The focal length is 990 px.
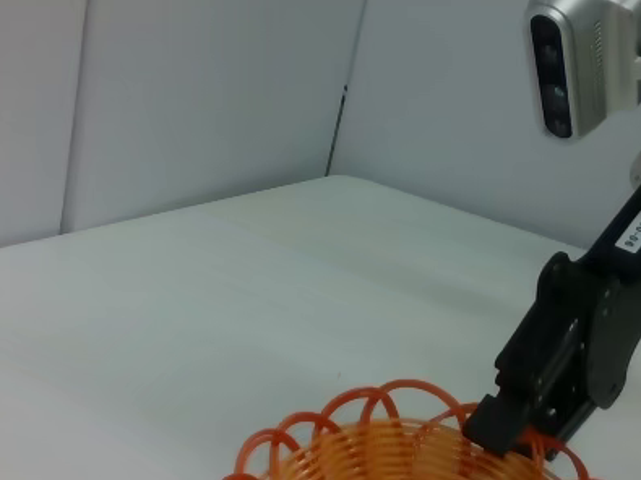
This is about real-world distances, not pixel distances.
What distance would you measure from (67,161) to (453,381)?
0.27 m

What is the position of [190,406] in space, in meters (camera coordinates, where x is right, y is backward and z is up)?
(-0.059, -0.443, -0.076)

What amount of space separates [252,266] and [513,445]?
30.8 centimetres

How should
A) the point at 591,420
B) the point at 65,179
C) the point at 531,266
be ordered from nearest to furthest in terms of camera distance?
the point at 591,420, the point at 65,179, the point at 531,266

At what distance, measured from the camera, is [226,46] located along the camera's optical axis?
0.73m

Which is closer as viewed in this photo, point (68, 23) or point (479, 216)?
point (68, 23)

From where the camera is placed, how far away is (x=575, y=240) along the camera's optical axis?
86.8 centimetres

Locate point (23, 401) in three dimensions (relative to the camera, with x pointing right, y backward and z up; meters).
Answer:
(-0.127, -0.416, -0.069)

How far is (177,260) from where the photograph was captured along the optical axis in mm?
625

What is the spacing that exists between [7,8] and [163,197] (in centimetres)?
21.2

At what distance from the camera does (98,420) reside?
0.41 meters

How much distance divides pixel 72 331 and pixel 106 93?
19.0cm

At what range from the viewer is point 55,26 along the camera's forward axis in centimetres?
56.5

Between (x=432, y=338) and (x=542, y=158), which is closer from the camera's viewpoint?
(x=432, y=338)

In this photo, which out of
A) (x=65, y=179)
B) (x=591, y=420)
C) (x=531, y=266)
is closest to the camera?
(x=591, y=420)

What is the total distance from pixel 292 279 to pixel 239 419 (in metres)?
0.20

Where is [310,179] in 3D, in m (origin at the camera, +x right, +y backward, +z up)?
(-0.009, -0.923, 0.057)

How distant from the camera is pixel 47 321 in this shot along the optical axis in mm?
497

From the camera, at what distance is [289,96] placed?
0.83 m

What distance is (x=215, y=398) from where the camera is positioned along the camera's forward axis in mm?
457

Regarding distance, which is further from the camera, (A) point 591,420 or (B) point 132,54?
(B) point 132,54

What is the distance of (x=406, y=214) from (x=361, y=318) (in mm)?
272

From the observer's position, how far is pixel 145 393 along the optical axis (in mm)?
446
